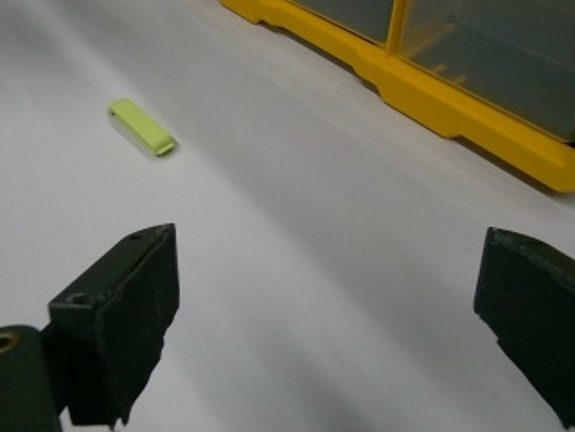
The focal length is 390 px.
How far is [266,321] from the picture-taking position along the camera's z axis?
0.170 meters

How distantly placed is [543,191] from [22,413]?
23.5cm

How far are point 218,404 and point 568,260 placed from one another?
128 millimetres

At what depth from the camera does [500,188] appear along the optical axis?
0.686 feet

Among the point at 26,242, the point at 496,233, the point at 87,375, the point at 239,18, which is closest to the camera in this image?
the point at 87,375

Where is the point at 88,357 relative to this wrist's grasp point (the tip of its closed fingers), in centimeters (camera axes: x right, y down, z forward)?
(-4.1, 1.6, -4.9)

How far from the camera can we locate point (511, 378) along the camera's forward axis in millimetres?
150

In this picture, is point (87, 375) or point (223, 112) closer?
point (87, 375)

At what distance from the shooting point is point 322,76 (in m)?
0.276

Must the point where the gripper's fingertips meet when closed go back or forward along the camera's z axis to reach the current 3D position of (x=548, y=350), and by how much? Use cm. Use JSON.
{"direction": "back", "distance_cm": 3.8}

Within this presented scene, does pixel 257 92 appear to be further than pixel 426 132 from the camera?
Yes

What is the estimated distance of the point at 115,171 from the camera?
23.0 cm

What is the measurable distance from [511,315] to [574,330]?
16 mm

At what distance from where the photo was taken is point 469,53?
0.692ft

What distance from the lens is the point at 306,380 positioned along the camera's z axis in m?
0.154

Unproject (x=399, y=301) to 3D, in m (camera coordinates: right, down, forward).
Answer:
(0.050, 0.038, 0.172)

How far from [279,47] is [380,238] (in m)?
0.186

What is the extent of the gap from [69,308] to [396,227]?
162 mm

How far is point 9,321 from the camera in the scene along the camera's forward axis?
0.577 ft

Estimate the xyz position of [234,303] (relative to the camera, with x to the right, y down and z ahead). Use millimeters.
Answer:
(-24, 39, 176)

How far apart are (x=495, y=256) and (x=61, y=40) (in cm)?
37.1

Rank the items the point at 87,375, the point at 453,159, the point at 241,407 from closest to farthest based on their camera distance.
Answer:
the point at 87,375 → the point at 241,407 → the point at 453,159

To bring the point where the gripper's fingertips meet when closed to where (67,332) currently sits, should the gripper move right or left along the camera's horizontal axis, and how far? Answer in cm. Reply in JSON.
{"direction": "left", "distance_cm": 4.5}

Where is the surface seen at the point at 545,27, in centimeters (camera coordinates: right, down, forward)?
(11.8, -8.6, 17.7)

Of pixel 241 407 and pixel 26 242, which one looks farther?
pixel 26 242

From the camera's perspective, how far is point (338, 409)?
14.7 cm

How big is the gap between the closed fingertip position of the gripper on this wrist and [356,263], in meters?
0.078
